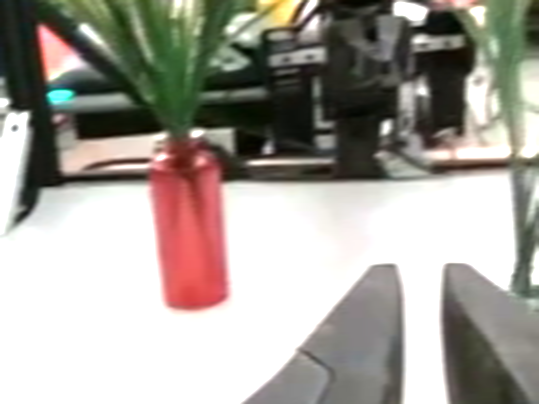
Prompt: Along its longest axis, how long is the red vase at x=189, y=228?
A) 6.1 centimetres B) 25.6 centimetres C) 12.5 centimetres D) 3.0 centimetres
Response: C

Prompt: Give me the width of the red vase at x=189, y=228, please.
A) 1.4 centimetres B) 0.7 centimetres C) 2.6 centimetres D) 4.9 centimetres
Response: D

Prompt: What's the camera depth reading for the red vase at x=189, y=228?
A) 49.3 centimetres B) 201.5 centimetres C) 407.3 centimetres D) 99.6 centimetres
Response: A

